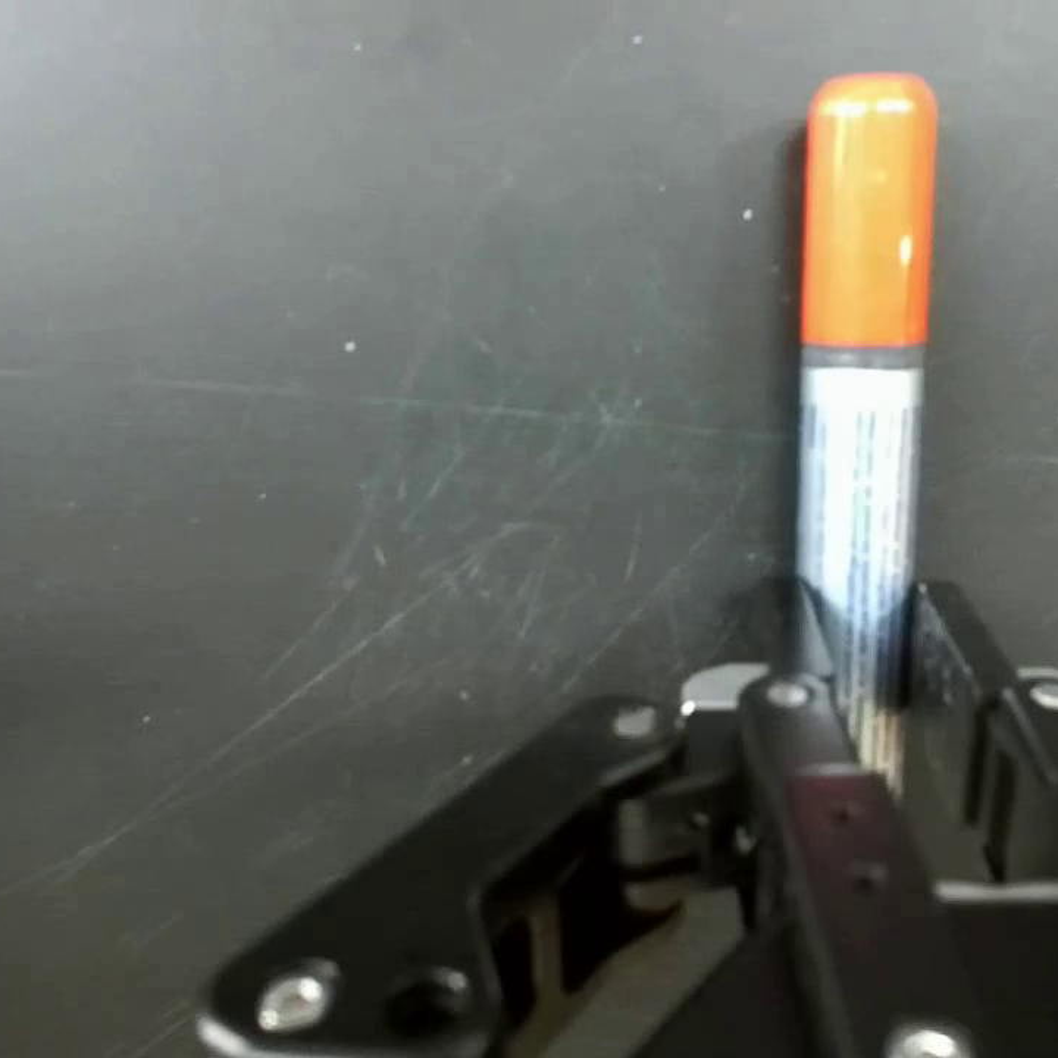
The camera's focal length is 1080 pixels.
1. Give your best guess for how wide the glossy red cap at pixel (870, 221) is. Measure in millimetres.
18
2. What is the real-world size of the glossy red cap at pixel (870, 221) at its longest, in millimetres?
37
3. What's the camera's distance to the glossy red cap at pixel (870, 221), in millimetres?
151
